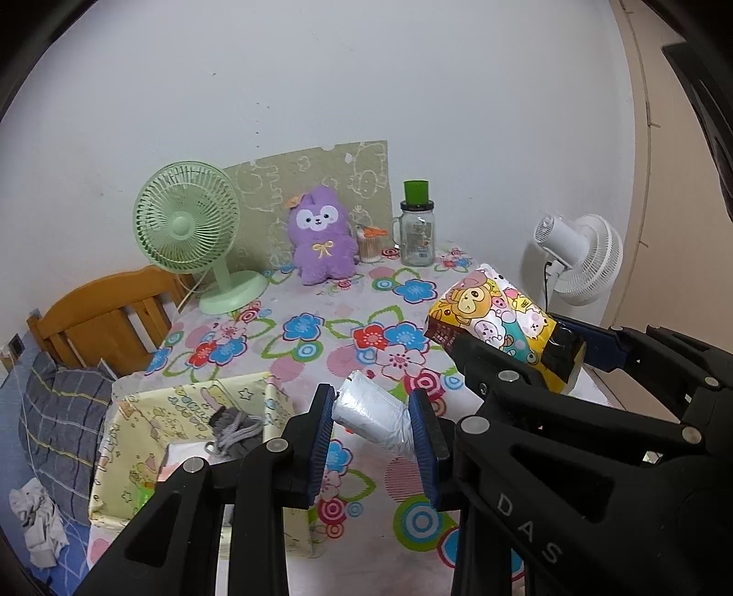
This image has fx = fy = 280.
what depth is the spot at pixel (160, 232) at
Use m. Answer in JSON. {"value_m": 0.382}
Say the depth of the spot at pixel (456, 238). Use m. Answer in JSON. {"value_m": 0.756}
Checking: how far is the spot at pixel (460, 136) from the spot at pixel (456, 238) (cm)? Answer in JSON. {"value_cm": 29.4}
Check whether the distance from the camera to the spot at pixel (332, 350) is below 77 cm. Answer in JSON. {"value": true}
